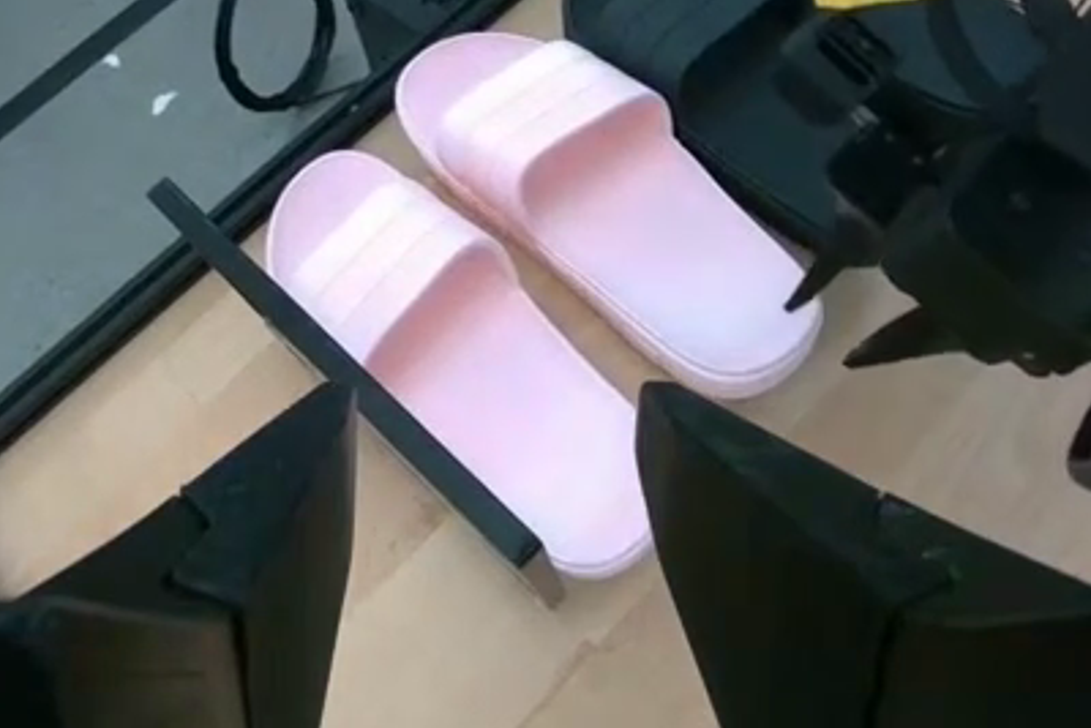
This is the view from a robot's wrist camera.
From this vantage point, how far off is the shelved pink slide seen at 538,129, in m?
roughly 0.433 meters
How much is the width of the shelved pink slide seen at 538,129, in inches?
roughly 3.5 inches
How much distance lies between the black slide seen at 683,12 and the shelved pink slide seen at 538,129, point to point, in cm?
roughly 10.0 centimeters
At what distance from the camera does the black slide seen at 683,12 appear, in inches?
roughly 17.7 inches
